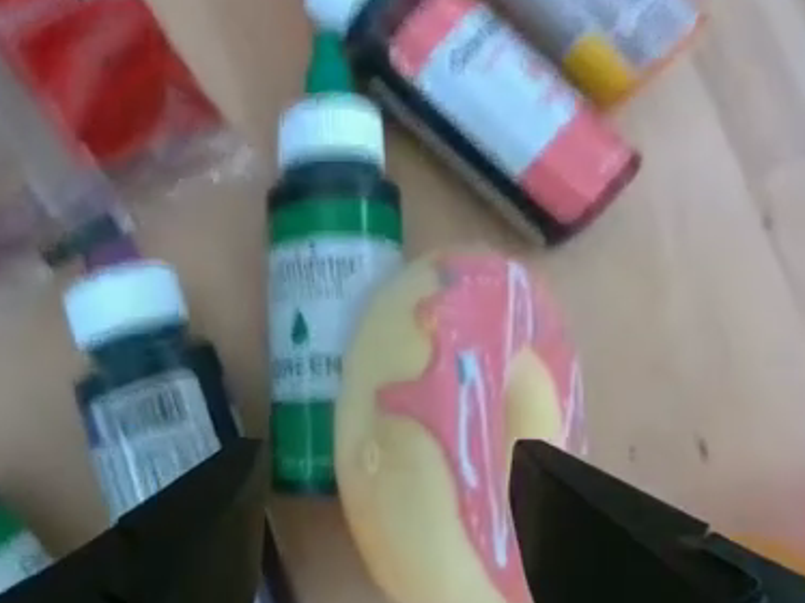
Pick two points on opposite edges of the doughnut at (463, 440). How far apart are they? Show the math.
Physical span ≈ 5.9 cm
Edges: (334, 440), (584, 440)
Apparent span = 584 − 334 = 250 px
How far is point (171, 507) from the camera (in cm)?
7.9
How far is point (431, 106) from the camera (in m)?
0.18
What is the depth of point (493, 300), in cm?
14.8
